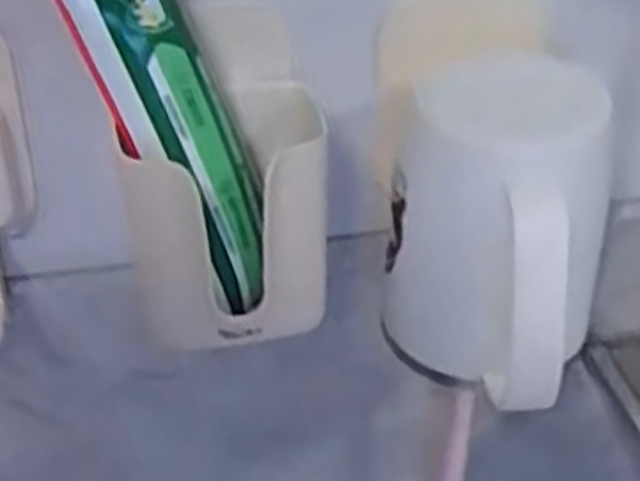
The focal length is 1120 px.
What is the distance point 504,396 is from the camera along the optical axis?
415mm

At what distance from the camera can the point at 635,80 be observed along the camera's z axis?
51.1cm

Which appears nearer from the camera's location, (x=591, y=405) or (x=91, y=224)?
(x=91, y=224)

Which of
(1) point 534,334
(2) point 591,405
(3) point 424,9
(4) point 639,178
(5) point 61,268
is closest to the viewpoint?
(1) point 534,334

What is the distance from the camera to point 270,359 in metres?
0.538

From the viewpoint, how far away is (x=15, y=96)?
1.468ft

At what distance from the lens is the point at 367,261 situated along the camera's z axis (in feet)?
1.709

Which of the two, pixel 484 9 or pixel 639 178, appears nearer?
pixel 484 9

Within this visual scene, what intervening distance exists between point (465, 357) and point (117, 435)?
19.9 centimetres

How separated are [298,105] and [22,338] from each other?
172 mm

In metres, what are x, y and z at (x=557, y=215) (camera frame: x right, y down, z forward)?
(0.081, -0.008, 0.387)

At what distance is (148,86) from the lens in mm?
405

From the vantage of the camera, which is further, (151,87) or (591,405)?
(591,405)

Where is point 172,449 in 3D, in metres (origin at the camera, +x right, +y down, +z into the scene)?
(-0.074, 0.105, 0.555)

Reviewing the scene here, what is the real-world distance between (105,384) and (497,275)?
0.213 meters

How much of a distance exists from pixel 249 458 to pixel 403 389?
86 mm

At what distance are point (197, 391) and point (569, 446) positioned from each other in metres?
0.224

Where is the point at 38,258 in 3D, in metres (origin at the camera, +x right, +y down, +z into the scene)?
(-0.122, 0.008, 0.484)

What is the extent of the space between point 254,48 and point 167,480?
23.9cm

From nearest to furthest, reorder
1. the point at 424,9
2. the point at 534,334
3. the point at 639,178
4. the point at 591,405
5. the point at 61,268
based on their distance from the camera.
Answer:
the point at 534,334 → the point at 424,9 → the point at 61,268 → the point at 639,178 → the point at 591,405

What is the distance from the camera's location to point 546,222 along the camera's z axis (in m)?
0.388

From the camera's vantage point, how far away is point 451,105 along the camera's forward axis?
40.3 centimetres

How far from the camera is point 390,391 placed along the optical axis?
0.557 m
